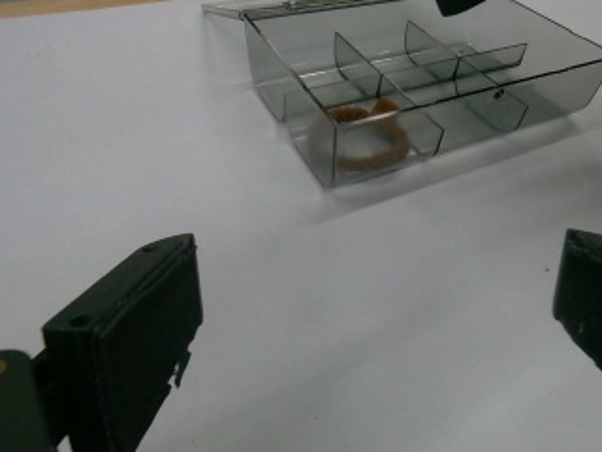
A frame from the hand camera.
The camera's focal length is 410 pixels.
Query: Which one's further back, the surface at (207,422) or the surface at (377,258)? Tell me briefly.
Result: The farther one is the surface at (377,258).
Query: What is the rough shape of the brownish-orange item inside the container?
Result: A ring or loop
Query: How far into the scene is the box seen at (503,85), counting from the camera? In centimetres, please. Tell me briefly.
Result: Roughly 19.7 cm.
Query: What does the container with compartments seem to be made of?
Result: Clear plastic
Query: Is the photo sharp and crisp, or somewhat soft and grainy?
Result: Somewhat soft and grainy
